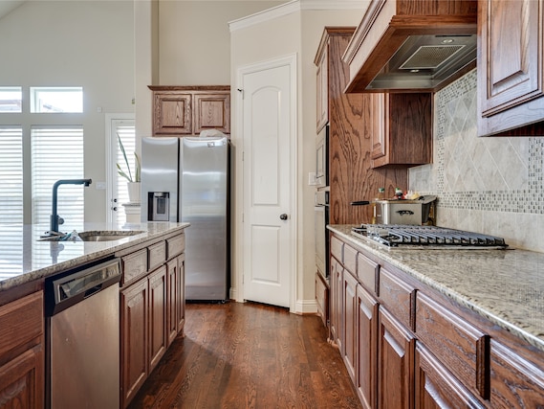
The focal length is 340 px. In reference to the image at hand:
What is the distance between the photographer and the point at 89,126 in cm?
544

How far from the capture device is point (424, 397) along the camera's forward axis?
980 millimetres

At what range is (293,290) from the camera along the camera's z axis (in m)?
3.37

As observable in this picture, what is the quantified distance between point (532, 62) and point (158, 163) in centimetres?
348

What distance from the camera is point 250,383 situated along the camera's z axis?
2.05 meters

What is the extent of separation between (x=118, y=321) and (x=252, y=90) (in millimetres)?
2812

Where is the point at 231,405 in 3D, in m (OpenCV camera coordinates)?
(-0.22, 1.08, 1.83)

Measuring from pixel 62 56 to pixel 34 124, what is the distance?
3.88 feet

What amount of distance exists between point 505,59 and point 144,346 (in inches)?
78.7

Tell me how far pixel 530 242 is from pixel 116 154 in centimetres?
545

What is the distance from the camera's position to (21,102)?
554 centimetres

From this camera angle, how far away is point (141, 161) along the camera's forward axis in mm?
3884

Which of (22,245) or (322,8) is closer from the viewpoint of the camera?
(22,245)

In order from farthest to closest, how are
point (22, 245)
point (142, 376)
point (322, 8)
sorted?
point (322, 8), point (142, 376), point (22, 245)

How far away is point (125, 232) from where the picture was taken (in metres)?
2.04

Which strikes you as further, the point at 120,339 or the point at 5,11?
the point at 5,11

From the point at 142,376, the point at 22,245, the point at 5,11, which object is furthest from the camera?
the point at 5,11

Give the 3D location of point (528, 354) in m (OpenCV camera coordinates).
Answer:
(0.42, 0.25, 0.57)

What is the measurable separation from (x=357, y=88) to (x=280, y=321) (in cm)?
210

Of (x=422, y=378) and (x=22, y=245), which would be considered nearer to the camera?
(x=422, y=378)

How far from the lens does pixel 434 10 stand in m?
1.32

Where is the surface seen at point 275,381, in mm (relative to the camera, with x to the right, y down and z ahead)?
(23, 1074, 2072)

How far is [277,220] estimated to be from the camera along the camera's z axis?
3.49m
